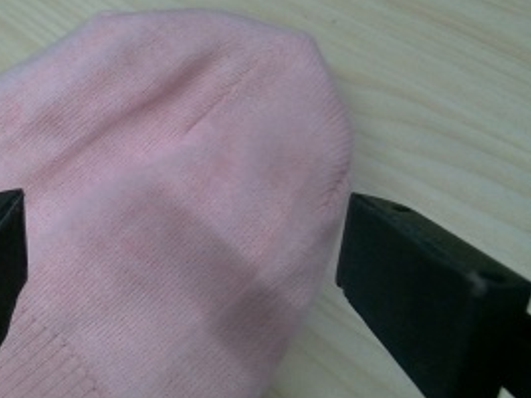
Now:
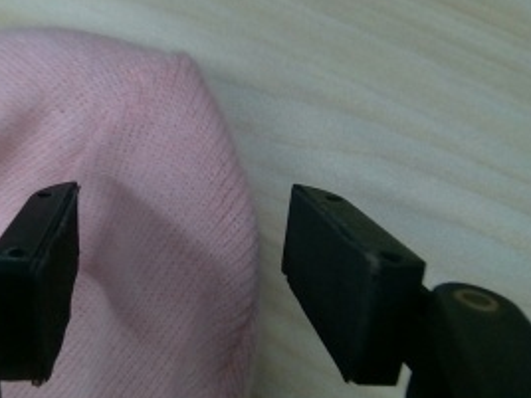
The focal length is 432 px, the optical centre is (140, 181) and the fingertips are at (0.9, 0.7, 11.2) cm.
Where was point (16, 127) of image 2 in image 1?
[199, 63]
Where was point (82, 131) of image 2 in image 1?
[240, 69]
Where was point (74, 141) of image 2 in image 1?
[233, 75]
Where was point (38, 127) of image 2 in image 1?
[211, 65]
